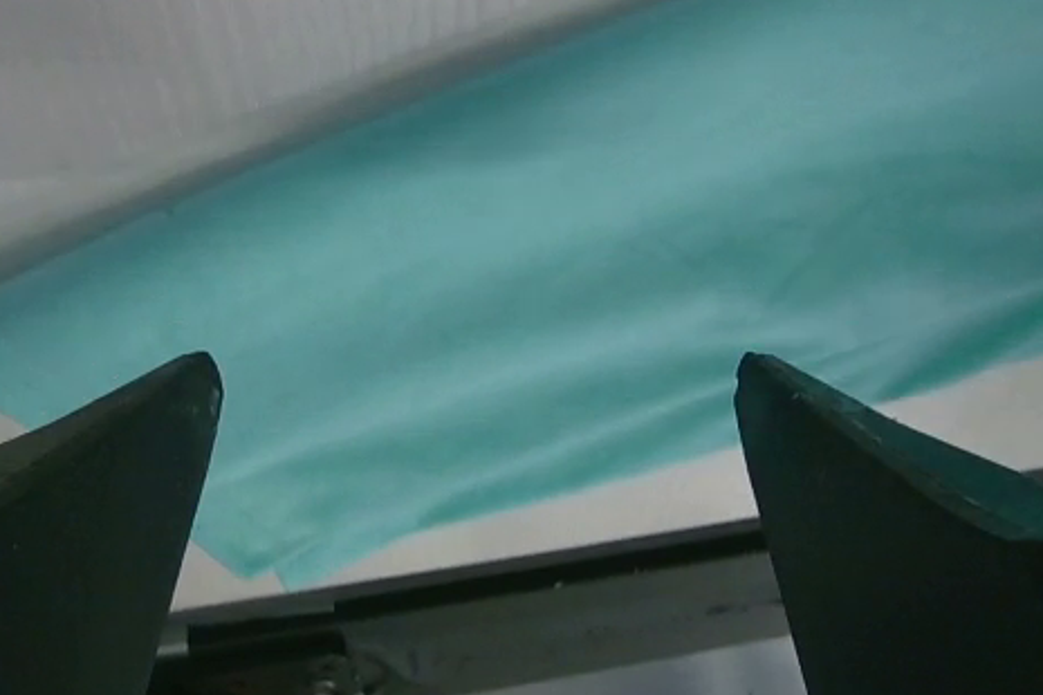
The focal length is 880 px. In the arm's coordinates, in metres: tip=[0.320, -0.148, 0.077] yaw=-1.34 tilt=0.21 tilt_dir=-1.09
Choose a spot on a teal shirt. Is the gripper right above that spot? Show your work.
Teal shirt: at (656, 164)
Spot straight below the gripper: (420, 149)
Gap right in the image ≈ 0.055 m
Gap up in the image ≈ -0.013 m
Image right, in the arm's axes = (cos(yaw), sin(yaw)) = (cos(-1.34), sin(-1.34)) = (0.229, -0.973)
Image up, in the arm's axes = (-sin(yaw), cos(yaw)) = (0.973, 0.229)
Move = gap right × image right + gap up × image up = 0.055 × (0.229, -0.973) + (-0.013) × (0.973, 0.229) = (0.000, -0.056) m
Goal = tip + move = (0.320, -0.148) + (0.000, -0.056) = (0.320, -0.204) m
Distance to move = √(0.000² + (-0.056)²) = 0.056 m
Lined up (within 0.02 m)? 0.056 ≥ 0.02, so no
